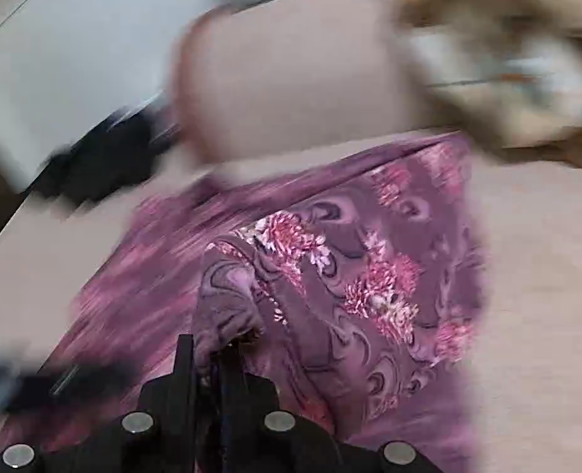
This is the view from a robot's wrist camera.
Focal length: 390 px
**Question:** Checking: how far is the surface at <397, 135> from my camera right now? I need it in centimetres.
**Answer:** Roughly 53.9 cm

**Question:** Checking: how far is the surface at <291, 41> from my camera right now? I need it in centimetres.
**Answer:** Roughly 55.5 cm

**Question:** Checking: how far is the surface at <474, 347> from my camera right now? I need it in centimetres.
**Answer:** Roughly 24.1 cm

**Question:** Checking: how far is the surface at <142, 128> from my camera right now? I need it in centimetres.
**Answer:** Roughly 67.5 cm

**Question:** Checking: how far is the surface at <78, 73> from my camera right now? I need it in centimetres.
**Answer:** Roughly 98.0 cm

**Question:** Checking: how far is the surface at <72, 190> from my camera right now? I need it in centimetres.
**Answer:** Roughly 64.0 cm

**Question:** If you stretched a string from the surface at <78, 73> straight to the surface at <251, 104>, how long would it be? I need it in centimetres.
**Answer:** Roughly 74.1 cm

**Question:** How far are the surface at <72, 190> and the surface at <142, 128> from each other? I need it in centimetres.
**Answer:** Roughly 17.8 cm

